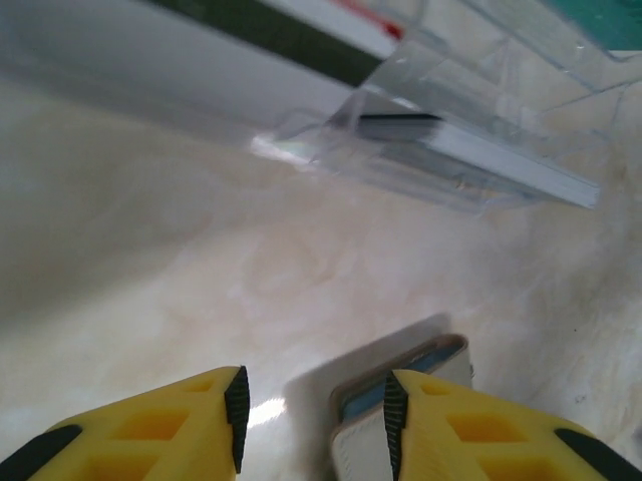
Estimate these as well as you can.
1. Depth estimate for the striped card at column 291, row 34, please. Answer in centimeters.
9.0 cm
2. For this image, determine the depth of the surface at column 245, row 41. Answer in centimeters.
9.3 cm
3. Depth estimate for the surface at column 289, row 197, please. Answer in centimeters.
14.3 cm
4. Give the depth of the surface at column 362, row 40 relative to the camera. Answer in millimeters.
92 mm
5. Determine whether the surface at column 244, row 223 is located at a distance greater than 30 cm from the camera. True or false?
false
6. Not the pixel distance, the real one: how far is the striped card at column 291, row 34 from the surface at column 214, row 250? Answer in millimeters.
71 mm
